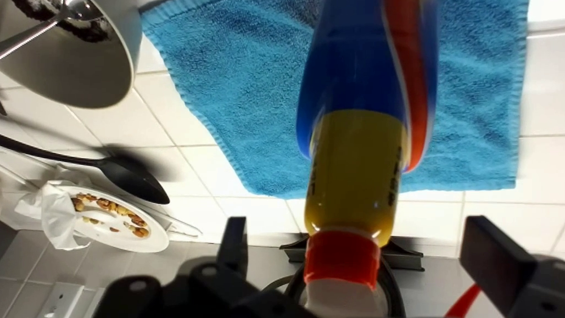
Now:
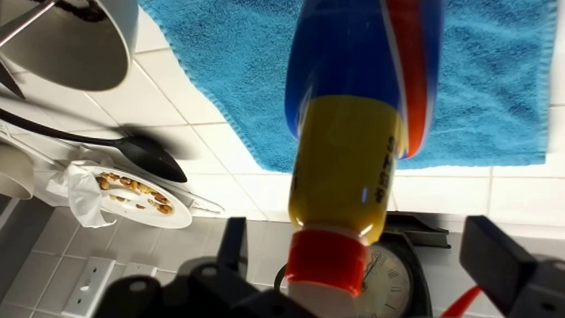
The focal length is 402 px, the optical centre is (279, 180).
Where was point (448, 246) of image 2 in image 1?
[422, 269]
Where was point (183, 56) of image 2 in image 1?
[181, 81]
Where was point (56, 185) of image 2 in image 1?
[26, 206]
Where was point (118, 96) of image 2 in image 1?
[105, 116]
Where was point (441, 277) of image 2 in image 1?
[414, 301]
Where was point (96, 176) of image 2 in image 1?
[71, 197]
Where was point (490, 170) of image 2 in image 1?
[463, 195]
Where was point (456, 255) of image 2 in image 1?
[429, 278]
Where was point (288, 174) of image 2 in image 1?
[275, 197]
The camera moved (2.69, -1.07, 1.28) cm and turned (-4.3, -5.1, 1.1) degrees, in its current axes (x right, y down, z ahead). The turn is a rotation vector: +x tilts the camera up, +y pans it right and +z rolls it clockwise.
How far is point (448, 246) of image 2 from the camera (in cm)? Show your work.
In image 1: (422, 269)
Lens distortion: small
Corrected for the turn = (422, 269) rotated by (4.3, 5.1, -1.1) degrees = (463, 237)
Disparity in x = 463 - 448 = 15 px
Pixels from centre = 463 - 279 = 184 px
Depth = (focal length * move right - pixels from centre * move ahead) / disparity = (402 * 2.69 - 184 * 1.28) / 15 = (1081.38 - 235.52) / 15 = 845.86 / 15 = 56.4 cm
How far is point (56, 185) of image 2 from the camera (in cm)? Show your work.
In image 1: (26, 206)
Lens distortion: small
Corrected for the turn = (26, 206) rotated by (4.3, 5.1, -1.1) degrees = (74, 180)
Disparity in x = 74 - 56 = 18 px
Pixels from centre = 74 - 279 = -205 px
Depth = (focal length * move right - pixels from centre * move ahead) / disparity = (402 * 2.69 - (-205) * 1.28) / 18 = (1081.38 - (-262.4)) / 18 = 1343.78 / 18 = 74.7 cm
